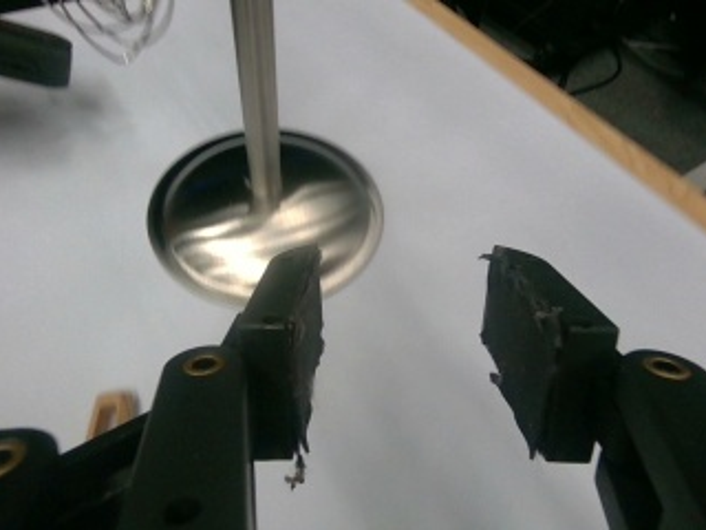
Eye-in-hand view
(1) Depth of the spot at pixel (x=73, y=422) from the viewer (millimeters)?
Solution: Roughly 228mm.
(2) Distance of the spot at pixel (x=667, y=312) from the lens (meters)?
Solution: I'd say 0.297m.
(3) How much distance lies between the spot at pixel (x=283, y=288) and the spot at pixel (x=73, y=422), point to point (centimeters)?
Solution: Just about 20.0cm.
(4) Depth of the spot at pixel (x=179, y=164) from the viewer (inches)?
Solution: Looks like 12.7in.
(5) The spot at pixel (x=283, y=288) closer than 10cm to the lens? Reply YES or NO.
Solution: YES
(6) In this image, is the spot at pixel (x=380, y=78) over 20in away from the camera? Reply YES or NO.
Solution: NO
